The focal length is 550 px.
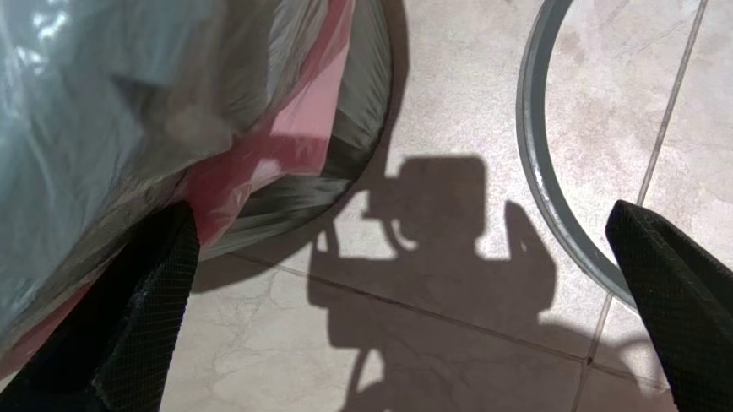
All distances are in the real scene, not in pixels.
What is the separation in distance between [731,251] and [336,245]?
21.9 cm

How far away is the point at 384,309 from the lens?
324 millimetres

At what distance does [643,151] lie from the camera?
0.295m

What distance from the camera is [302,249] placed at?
0.336m

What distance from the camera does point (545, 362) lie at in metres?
0.306

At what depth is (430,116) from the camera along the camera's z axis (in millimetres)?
318

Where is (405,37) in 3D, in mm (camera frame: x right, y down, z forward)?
(23, -98, 322)

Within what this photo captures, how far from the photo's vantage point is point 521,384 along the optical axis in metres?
0.308

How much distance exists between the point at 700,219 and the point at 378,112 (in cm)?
18.4

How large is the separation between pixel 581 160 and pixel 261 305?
0.682 feet

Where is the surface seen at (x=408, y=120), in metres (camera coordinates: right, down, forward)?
(0.024, -0.050, 0.321)

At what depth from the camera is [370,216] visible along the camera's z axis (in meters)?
0.328

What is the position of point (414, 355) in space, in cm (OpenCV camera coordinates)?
(2.8, 9.0, 32.0)

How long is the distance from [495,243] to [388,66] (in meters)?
0.120

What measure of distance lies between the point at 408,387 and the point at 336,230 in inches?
4.08

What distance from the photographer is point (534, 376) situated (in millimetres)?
307

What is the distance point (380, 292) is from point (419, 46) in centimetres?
14.6

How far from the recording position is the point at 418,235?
0.323m
